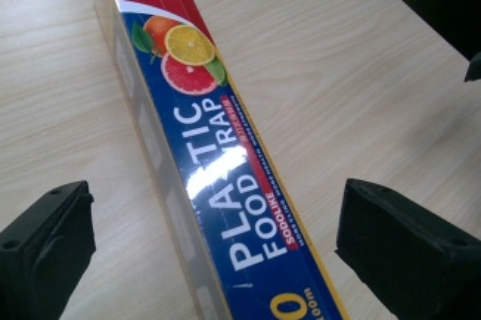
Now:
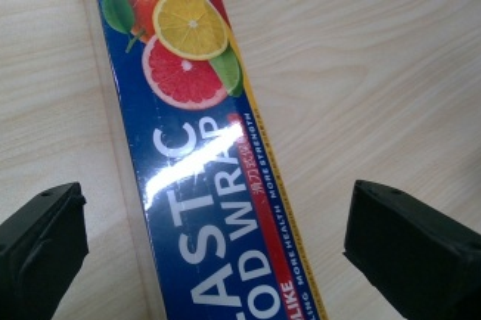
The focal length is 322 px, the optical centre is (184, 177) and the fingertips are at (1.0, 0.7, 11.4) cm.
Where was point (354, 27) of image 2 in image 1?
[308, 45]
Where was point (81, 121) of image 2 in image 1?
[114, 121]
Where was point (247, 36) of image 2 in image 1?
[227, 57]
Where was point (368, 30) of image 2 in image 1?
[318, 47]
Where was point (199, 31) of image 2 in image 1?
[196, 48]
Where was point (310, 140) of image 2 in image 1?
[283, 127]
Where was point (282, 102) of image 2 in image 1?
[259, 101]
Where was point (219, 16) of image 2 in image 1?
[207, 39]
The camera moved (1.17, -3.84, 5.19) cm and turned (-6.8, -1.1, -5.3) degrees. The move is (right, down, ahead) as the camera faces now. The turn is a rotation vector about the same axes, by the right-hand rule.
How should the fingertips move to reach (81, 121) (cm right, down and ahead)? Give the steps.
In image 1: (114, 121)
Lens distortion: small
Without the rotation = (114, 121) rotated by (6.8, 1.1, 5.3) degrees = (126, 75)
Parallax in y = 75 − 121 = -46 px
Pixels from centre = 75 − 177 = -102 px
Depth = (focal length × move down − pixels from centre × move ahead) / parallax = (322 × (-3.84) − (-102) × 5.19) / (-46) = (-1236.48 − (-529.38)) / (-46) = -707.1 / (-46) = 15.4 cm
Right of the camera = (x − centre x) × depth / focal length = (81 − 184) × 15.4 / 322 = -4.9 cm
Down from the camera = (y − centre y) × depth / focal length = (121 − 177) × 15.4 / 322 = -2.7 cm
From the fingertips = (right, down, depth) − fingertips = (-4.9, -2.7, 15.4) − (1.0, 0.7, 11.4) = (-5.9, -3.4, 4.0) cm
Between the fingers? no
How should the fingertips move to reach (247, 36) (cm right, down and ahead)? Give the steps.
In image 1: (227, 57)
Lens distortion: small
Without the rotation = (227, 57) rotated by (6.8, 1.1, 5.3) degrees = (249, 16)
Parallax in y = 16 − 36 = -20 px
Pixels from centre = 16 − 177 = -161 px
Depth = (focal length × move down − pixels from centre × move ahead) / parallax = (322 × (-3.84) − (-161) × 5.19) / (-20) = (-1236.48 − (-835.59)) / (-20) = -400.89 / (-20) = 20.0 cm
Right of the camera = (x − centre x) × depth / focal length = (247 − 184) × 20.0 / 322 = 3.9 cm
Down from the camera = (y − centre y) × depth / focal length = (36 − 177) × 20.0 / 322 = -8.8 cm
From the fingertips = (right, down, depth) − fingertips = (3.9, -8.8, 20.0) − (1.0, 0.7, 11.4) = (2.9, -9.5, 8.6) cm
Between the fingers? no
